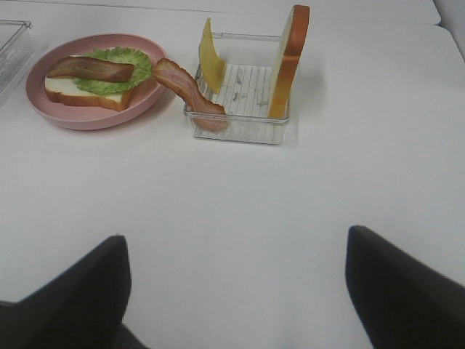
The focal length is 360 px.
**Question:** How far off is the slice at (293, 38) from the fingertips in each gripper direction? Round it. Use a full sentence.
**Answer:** To bring the fingertips to the slice at (293, 38), the gripper must move 3 inches to the right, 2 inches up and 14 inches forward.

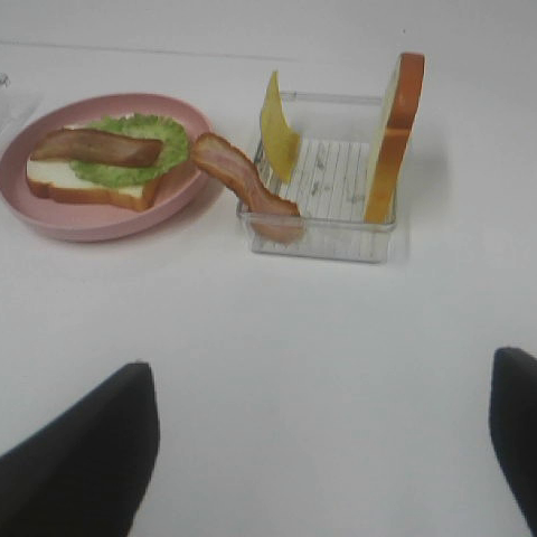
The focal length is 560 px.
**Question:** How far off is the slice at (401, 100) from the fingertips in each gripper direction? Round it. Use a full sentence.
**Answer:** To bring the fingertips to the slice at (401, 100), the gripper must move 3 inches to the right, 1 inch up and 14 inches forward.

